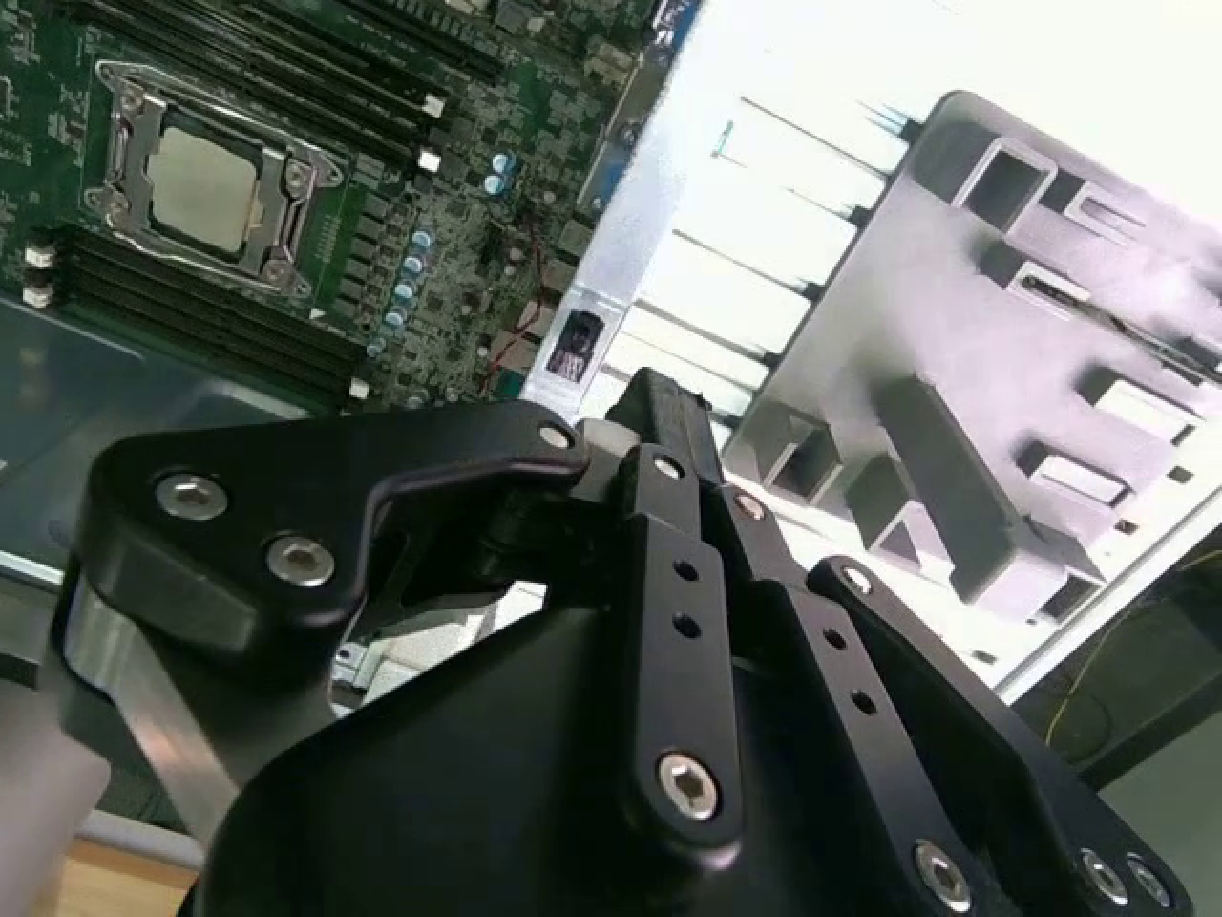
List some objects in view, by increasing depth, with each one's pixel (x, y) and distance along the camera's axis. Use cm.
- metal server chassis: [695, 719]; 7.3 cm
- silver CPU processor: [197, 180]; 31.8 cm
- green motherboard: [323, 205]; 32.9 cm

